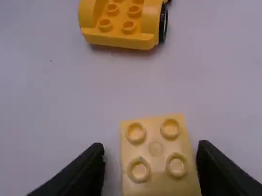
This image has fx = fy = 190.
Prompt: Estimate depth: the block located at [157, 158]. Measure in mm. Reply in plain English.
Response: The camera depth at the block located at [157, 158] is 86 millimetres.

